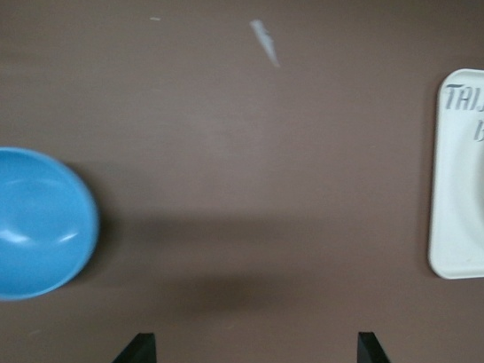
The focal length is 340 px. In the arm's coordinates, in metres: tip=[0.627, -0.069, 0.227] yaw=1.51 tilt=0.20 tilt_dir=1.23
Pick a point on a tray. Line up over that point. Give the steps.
Tray: at (478, 99)
Where the gripper would land: (230, 236)
Gap right in the picture ≈ 0.319 m
Gap up in the picture ≈ 0.157 m
Picture right, in the arm's axes = (cos(yaw), sin(yaw)) = (cos(1.51), sin(1.51)) = (0.061, 0.998)
Picture up, in the arm's axes = (-sin(yaw), cos(yaw)) = (-0.998, 0.061)
Move = gap right × picture right + gap up × picture up = 0.319 × (0.061, 0.998) + 0.157 × (-0.998, 0.061) = (-0.137, 0.328) m
Goal = tip + move = (0.627, -0.069) + (-0.137, 0.328) = (0.490, 0.259) m
Distance to move = √((-0.137)² + 0.328²) = 0.355 m
Already lined up (within 0.02 m)? 0.355 ≥ 0.02, so no
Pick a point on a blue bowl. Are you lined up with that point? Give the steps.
Blue bowl: at (44, 210)
Where the gripper would land: (230, 236)
Gap right in the picture ≈ -0.184 m
Gap up in the picture ≈ 0.041 m
Picture right, in the arm's axes = (cos(yaw), sin(yaw)) = (cos(1.51), sin(1.51)) = (0.061, 0.998)
Picture up, in the arm's axes = (-sin(yaw), cos(yaw)) = (-0.998, 0.061)
Move = gap right × picture right + gap up × picture up = -0.184 × (0.061, 0.998) + 0.041 × (-0.998, 0.061) = (-0.052, -0.181) m
Goal = tip + move = (0.627, -0.069) + (-0.052, -0.181) = (0.575, -0.250) m
Distance to move = √((-0.052)² + (-0.181)²) = 0.188 m
Lined up (within 0.02 m)? 0.188 ≥ 0.02, so no
